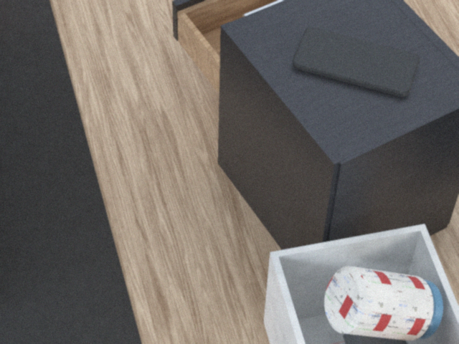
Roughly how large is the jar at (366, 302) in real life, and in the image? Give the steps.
Physical size ≈ 14.0 cm
Edge pixels: (325, 296), (442, 313)
Size in pixels = √((442 − 325)² + (313 − 296)²) = 118 px
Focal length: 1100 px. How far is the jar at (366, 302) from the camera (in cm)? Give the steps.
Distance from the camera = focal length × physical size ÷ size in pixels = 1100 × 14.0 ÷ 118 = 130.5 cm
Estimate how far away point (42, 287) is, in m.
2.249
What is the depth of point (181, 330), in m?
1.466
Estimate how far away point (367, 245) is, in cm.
136.5
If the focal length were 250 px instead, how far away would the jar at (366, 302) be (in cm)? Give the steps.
Distance from the camera = focal length × physical size ÷ size in pixels = 250 × 14.0 ÷ 118 = 29.7 cm
